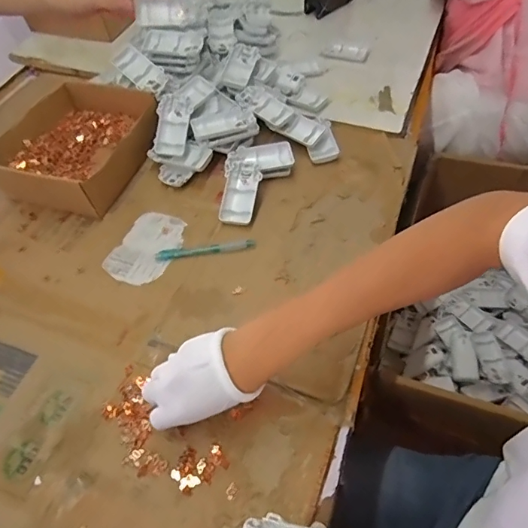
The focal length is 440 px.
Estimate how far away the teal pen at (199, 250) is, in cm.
57.8
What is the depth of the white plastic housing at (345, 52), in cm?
85.2
